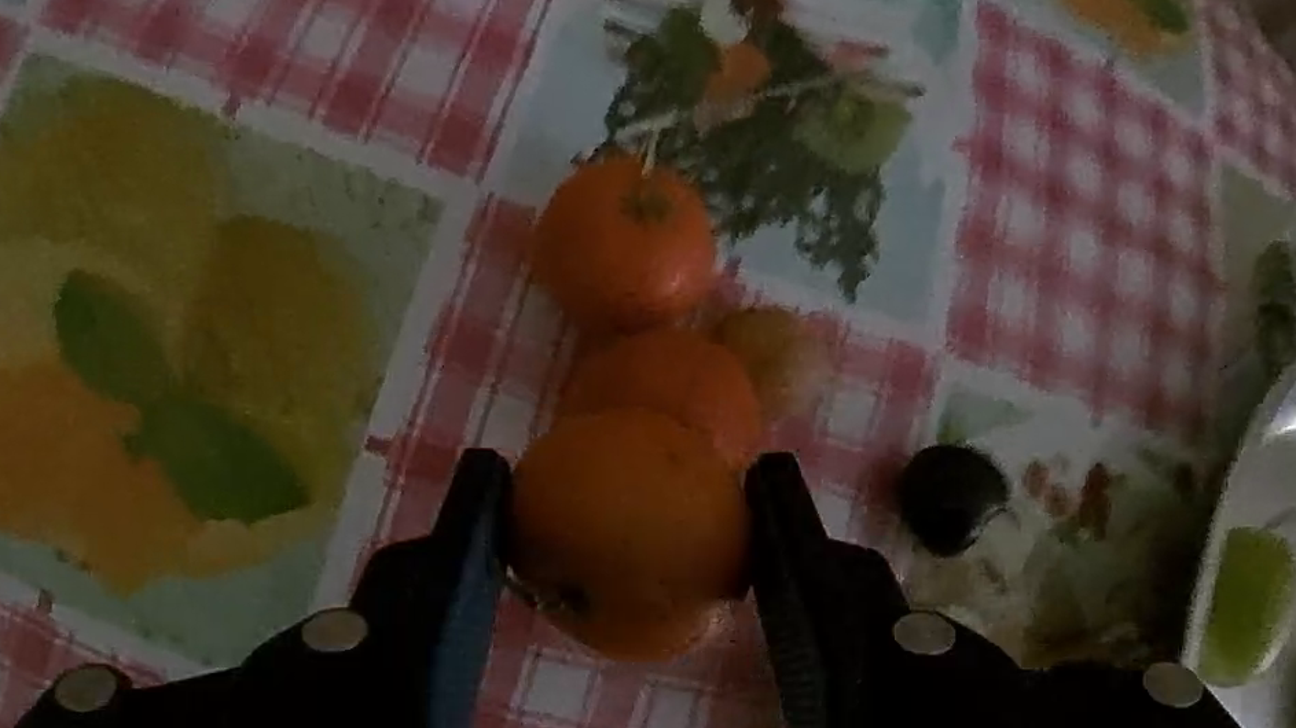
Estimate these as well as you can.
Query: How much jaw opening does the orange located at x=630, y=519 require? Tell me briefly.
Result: Just about 3.1 cm.
